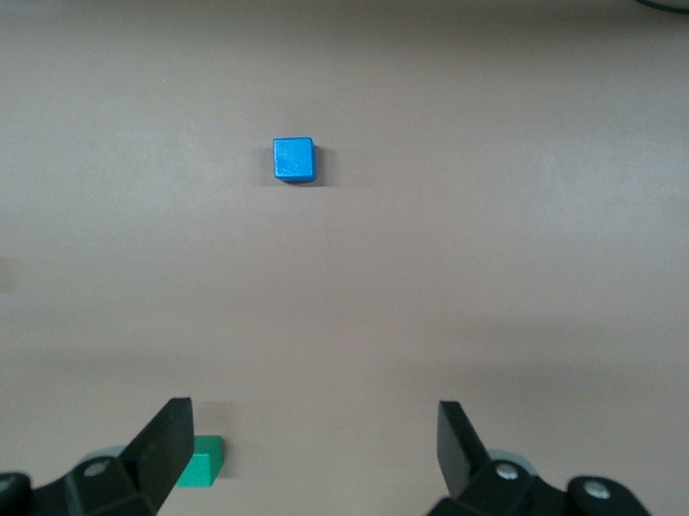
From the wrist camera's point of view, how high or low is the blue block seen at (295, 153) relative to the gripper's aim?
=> Up by 150 millimetres
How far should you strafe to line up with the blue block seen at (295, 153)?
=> Left by 50 millimetres
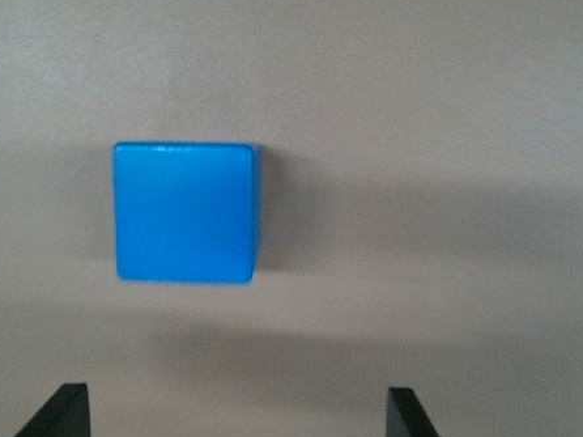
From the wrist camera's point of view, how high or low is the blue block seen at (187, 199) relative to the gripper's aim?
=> Up by 64 millimetres
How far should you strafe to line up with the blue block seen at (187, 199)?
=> Left by 19 millimetres
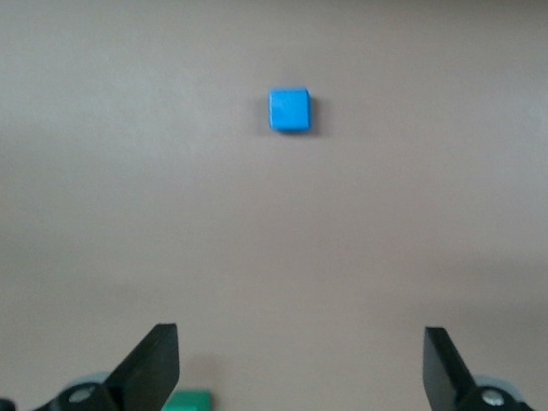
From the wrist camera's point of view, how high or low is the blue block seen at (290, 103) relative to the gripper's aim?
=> Up by 119 millimetres
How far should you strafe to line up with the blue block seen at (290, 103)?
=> Left by 37 millimetres
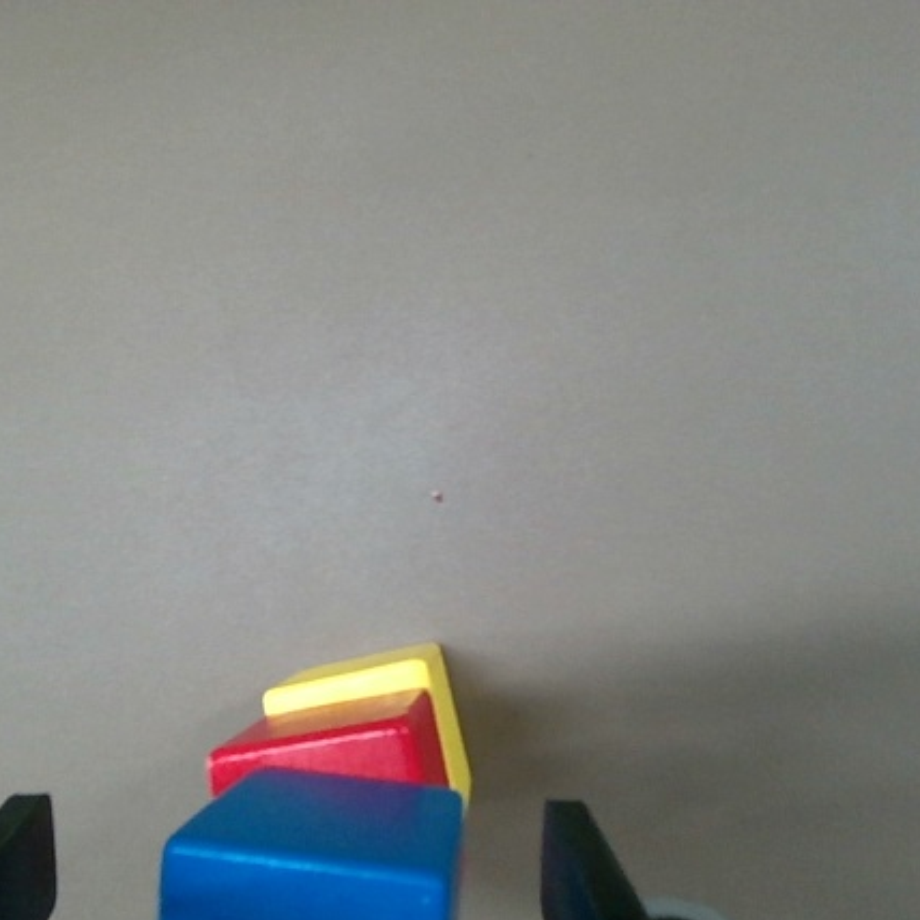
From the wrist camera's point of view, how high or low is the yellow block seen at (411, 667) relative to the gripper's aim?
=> Up by 5 millimetres
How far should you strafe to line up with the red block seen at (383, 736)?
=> Right by 16 millimetres
